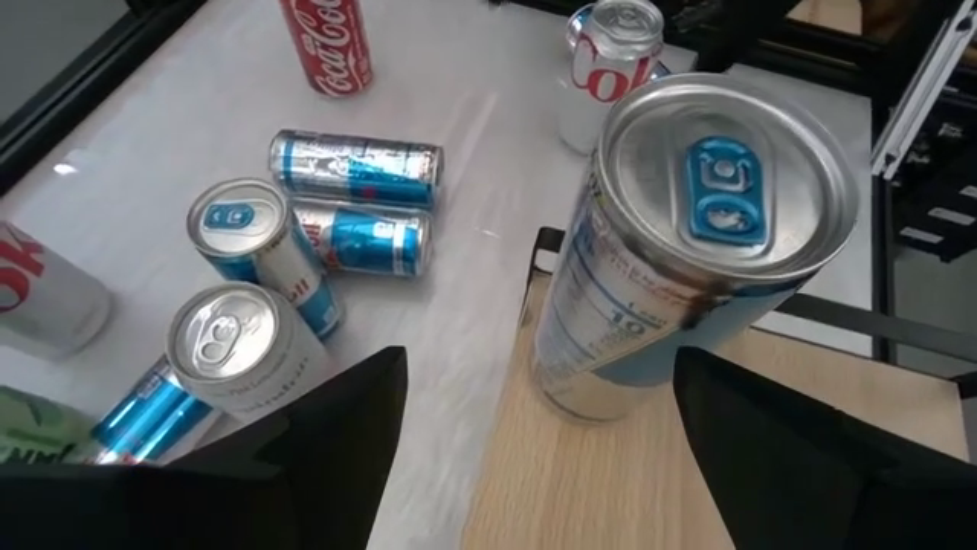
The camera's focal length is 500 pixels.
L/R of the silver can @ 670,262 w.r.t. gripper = right
